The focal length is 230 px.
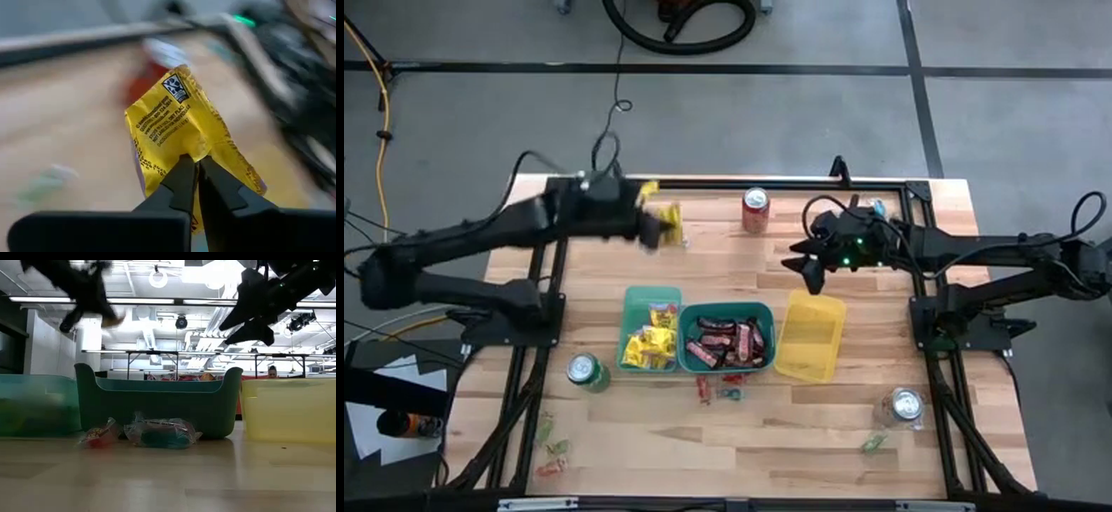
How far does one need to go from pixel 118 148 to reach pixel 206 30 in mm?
446

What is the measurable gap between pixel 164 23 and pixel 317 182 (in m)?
0.603

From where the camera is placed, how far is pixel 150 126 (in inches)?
4.47

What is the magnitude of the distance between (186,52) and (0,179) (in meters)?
0.434

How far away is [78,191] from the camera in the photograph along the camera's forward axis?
0.297 m

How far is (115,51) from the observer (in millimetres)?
422

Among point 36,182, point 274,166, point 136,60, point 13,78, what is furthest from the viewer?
point 274,166

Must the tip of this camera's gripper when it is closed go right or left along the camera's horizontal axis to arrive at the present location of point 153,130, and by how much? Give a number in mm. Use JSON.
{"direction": "left", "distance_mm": 21}

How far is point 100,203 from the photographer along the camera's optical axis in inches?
12.02

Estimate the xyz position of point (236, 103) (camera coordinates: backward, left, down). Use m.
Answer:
(-0.567, -0.173, -0.056)

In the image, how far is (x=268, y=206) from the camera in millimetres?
60

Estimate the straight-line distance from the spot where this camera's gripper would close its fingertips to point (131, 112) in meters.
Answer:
0.043

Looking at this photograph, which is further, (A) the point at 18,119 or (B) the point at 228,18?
(B) the point at 228,18

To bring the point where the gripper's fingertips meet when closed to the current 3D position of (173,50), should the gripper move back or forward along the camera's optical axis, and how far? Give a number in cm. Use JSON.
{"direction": "forward", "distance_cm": 20.9}

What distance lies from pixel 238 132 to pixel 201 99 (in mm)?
439

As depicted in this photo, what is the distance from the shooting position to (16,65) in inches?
12.52

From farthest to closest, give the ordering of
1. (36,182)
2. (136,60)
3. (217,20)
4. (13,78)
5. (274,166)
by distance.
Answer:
1. (217,20)
2. (274,166)
3. (136,60)
4. (13,78)
5. (36,182)

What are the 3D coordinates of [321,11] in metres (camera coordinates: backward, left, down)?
(-1.565, -1.088, -0.819)

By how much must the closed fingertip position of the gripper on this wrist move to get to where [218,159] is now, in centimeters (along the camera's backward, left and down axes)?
(-0.3, -1.1, -0.3)

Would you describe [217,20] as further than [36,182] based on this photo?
Yes

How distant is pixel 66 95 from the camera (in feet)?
1.112

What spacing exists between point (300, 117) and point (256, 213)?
0.664 metres

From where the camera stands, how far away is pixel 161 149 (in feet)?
0.365

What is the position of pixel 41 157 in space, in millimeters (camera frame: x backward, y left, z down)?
(-290, 159, 40)

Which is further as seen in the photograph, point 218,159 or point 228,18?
point 228,18

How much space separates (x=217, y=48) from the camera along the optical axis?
2.045 ft

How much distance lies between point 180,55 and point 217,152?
0.778 feet
